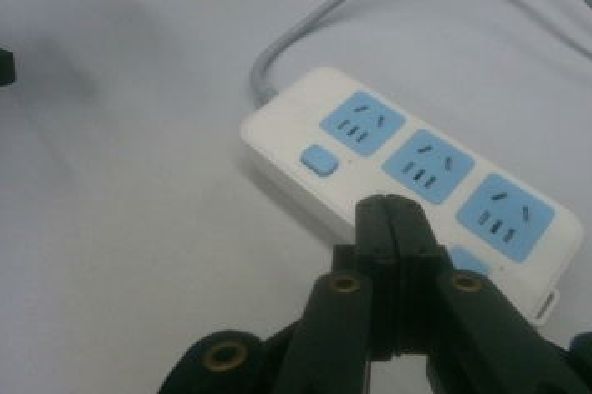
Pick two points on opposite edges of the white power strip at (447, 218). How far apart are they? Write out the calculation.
Actual size ≈ 16.4 cm
Edges: (263, 107), (554, 283)
Size in pixels = √((554 - 263)² + (283 - 107)²) = 340 px
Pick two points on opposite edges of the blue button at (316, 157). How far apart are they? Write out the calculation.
Actual size ≈ 1.8 cm
Edges: (304, 149), (333, 170)
Size in pixels = √((333 - 304)² + (170 - 149)²) = 36 px
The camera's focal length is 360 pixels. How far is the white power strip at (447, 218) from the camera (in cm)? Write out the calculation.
Distance from the camera = focal length · actual size / size in pixels = 360 · 16.4 / 340 = 17.4 cm
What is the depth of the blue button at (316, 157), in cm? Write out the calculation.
Distance from the camera = focal length · actual size / size in pixels = 360 · 1.8 / 36 = 18.0 cm
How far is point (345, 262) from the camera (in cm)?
8.5
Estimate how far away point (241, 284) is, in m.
0.18
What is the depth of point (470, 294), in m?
0.07
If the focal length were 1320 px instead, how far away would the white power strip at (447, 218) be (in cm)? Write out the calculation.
Distance from the camera = focal length · actual size / size in pixels = 1320 · 16.4 / 340 = 63.7 cm
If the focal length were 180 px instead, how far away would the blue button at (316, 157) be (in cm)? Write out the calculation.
Distance from the camera = focal length · actual size / size in pixels = 180 · 1.8 / 36 = 9.0 cm
